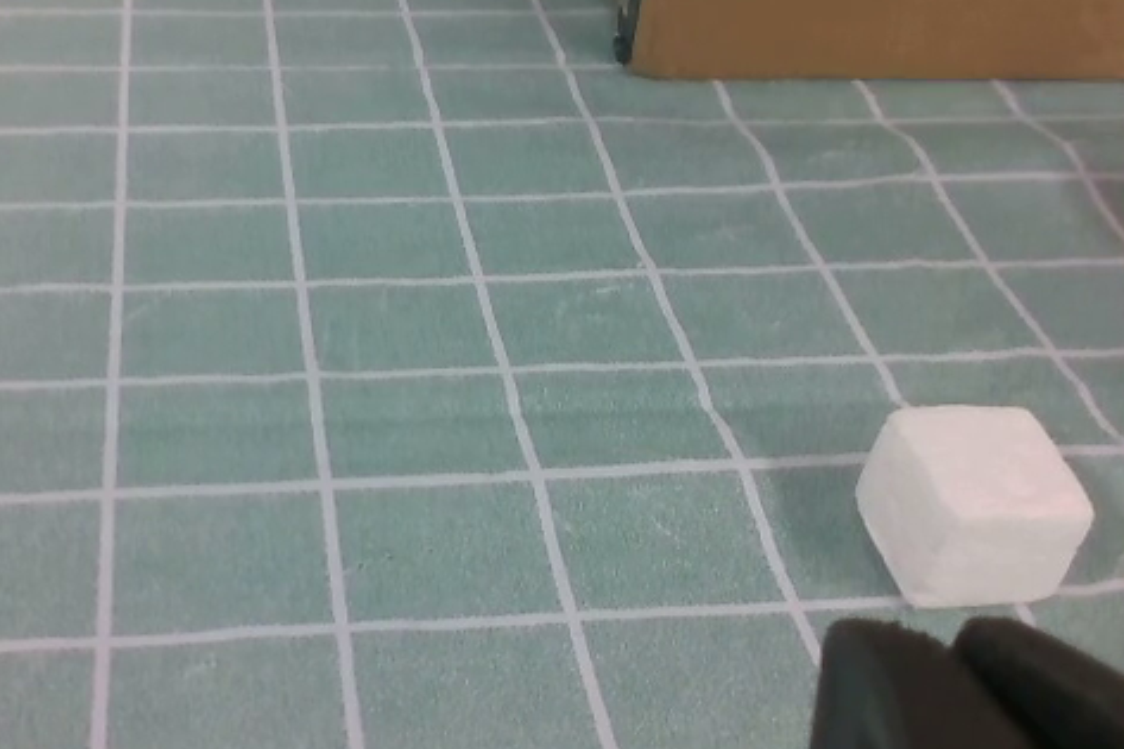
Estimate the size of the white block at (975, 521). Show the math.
True size: about 4.2 cm
Edges: (975, 407), (975, 605)
Size in pixels = 605 - 407 = 198 px
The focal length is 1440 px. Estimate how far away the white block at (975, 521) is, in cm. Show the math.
Depth = focal length * true size / size in pixels = 1440 * 4.2 / 198 = 30.5 cm
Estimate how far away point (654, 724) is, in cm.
27.8
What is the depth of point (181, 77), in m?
0.457
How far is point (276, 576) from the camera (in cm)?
30.3
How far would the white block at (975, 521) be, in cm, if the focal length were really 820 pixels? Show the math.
Depth = focal length * true size / size in pixels = 820 * 4.2 / 198 = 17.4 cm
